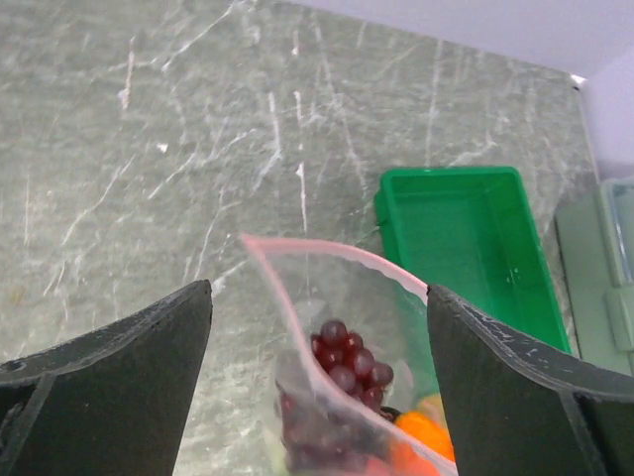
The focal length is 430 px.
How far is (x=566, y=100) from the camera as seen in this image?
0.83 metres

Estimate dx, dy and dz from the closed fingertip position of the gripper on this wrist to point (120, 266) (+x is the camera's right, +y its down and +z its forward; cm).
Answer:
(-22.0, 1.3, 33.7)

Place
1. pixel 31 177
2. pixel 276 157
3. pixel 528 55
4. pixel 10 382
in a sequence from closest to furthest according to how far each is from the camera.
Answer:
1. pixel 10 382
2. pixel 31 177
3. pixel 276 157
4. pixel 528 55

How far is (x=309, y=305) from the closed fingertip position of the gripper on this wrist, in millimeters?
402

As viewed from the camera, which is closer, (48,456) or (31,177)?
(48,456)

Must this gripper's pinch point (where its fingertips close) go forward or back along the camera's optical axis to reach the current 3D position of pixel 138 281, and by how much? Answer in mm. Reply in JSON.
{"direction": "forward", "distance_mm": 339}

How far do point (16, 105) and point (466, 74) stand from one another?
26.67 inches

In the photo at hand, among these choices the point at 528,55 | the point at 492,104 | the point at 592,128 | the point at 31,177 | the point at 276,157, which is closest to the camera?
the point at 31,177

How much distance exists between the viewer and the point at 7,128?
0.49 meters

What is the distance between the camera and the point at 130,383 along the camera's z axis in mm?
92

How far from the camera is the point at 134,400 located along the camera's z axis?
0.10 m

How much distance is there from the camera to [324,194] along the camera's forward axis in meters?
0.60

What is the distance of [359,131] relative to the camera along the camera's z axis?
64.4 cm

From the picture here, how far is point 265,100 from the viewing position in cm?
60.5

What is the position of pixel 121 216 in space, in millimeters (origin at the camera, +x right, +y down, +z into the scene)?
(-224, -24, 500)

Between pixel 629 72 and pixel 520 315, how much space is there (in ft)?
1.83

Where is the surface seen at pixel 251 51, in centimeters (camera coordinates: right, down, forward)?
(-9.4, -26.8, 61.8)

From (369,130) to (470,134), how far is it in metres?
0.19

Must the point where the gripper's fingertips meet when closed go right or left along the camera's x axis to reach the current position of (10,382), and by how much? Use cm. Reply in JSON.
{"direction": "left", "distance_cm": 4.7}

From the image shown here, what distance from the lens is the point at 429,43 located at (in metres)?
0.74

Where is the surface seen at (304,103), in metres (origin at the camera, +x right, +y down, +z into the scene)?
(-0.017, -0.195, 0.625)

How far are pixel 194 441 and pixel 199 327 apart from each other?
38.8cm

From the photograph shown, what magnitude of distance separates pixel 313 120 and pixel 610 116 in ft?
2.13

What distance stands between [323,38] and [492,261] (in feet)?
1.44

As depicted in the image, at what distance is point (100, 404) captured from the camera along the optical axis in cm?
8.1

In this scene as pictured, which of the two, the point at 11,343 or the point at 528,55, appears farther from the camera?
the point at 528,55

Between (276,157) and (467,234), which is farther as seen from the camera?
(467,234)
